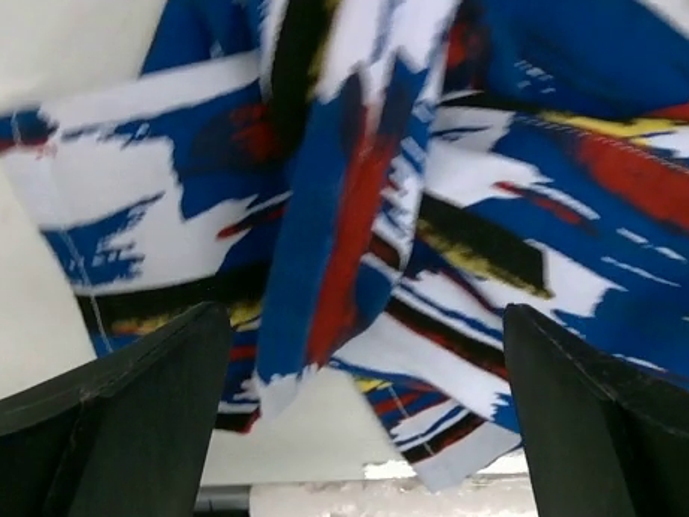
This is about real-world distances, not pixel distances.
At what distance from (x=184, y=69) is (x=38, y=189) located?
0.09m

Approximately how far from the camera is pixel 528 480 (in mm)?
336

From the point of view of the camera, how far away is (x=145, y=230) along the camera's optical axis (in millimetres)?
247

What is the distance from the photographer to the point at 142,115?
23.0 cm

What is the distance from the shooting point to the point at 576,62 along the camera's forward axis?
22.2 cm

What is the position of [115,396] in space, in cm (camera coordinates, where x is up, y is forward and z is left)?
(-2.1, 9.1, 3.5)

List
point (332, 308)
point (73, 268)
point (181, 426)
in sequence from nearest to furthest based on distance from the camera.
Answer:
point (181, 426) < point (332, 308) < point (73, 268)

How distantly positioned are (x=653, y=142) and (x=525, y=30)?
0.225 feet

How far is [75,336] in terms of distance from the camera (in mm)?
284

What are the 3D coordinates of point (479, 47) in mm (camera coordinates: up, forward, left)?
(80, 216, -51)

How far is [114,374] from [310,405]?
0.22m

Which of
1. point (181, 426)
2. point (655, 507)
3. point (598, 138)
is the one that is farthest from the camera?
point (598, 138)

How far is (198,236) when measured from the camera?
0.24 m

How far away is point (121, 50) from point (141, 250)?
0.08 metres

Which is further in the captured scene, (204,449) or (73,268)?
(73,268)

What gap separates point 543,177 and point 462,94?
45mm

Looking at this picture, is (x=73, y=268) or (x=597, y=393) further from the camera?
(x=73, y=268)

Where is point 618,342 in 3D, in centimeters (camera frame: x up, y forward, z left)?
(-3.5, 23.5, -11.3)

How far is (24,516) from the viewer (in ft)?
0.23

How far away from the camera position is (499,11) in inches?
8.40

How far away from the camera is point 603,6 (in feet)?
0.72

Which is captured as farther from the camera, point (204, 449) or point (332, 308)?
point (332, 308)

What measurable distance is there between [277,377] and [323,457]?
0.451 feet
